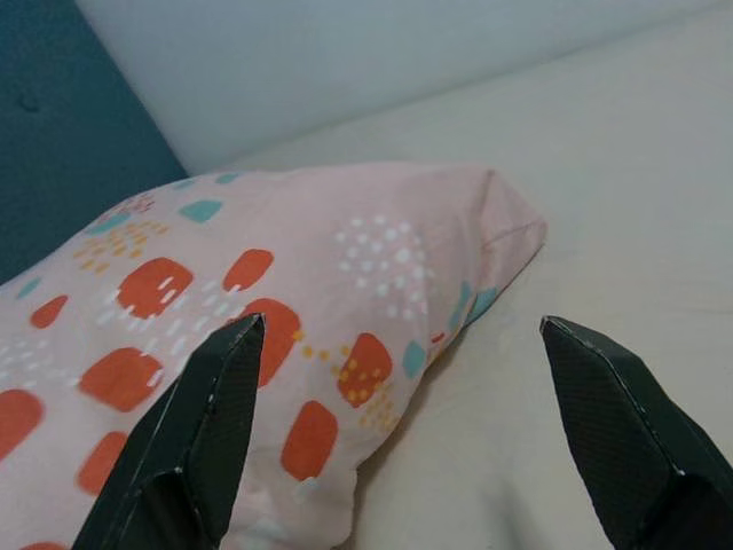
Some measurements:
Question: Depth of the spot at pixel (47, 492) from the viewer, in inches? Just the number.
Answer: 7.7

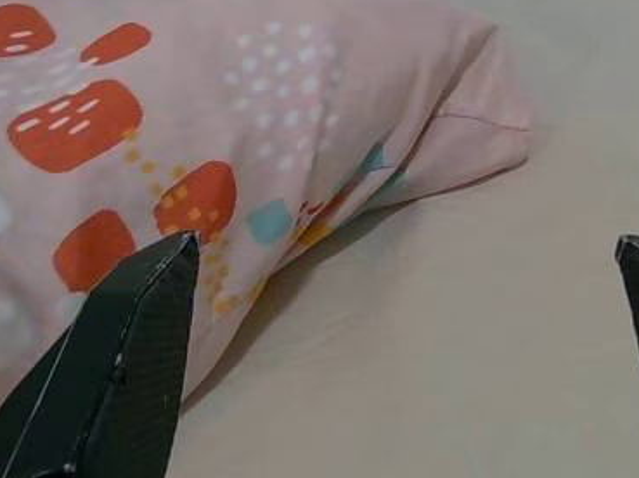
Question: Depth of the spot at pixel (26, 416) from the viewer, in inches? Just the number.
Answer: 3.0

